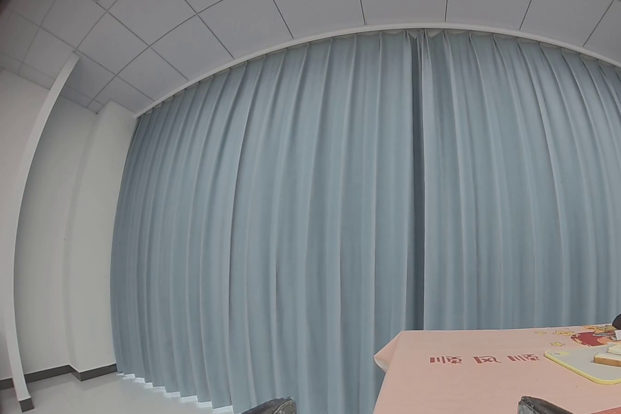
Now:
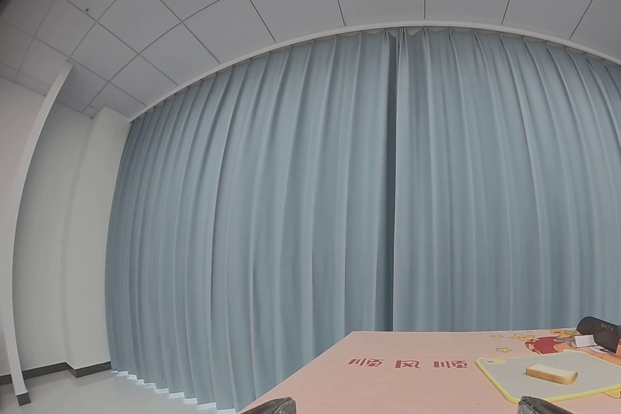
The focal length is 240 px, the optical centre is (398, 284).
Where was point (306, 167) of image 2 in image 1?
[331, 166]
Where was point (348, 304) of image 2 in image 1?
[377, 304]
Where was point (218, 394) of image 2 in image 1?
[235, 397]
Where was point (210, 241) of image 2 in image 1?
[228, 240]
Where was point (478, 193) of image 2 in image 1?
[503, 196]
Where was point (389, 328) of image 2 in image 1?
[421, 326]
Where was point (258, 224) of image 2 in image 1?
[281, 222]
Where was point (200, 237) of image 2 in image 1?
[217, 236]
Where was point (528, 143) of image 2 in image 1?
[548, 147]
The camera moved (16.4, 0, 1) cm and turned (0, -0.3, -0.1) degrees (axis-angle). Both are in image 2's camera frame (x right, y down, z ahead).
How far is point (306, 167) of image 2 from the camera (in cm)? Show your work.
Same point in image 1: (331, 166)
Lens distortion: too large to triangulate
Estimated depth ≈ 131.7 cm
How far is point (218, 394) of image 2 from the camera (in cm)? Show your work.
Same point in image 1: (235, 397)
Lens distortion: too large to triangulate
Estimated depth ≈ 134.7 cm
